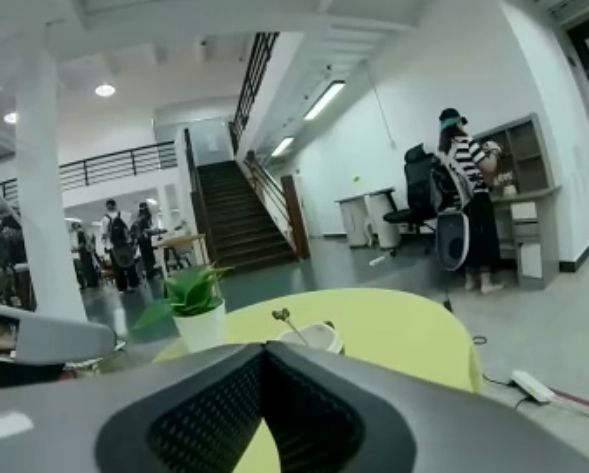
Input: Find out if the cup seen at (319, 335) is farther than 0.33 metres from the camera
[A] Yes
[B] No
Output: A
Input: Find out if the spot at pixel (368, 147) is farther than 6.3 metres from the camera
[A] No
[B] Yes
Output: A
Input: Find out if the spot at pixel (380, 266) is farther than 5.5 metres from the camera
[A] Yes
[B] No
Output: B
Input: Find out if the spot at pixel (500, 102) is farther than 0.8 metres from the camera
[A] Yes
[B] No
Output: A
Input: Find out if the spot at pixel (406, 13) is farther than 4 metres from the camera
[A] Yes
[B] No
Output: B
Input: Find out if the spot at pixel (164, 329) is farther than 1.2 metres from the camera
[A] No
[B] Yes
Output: B
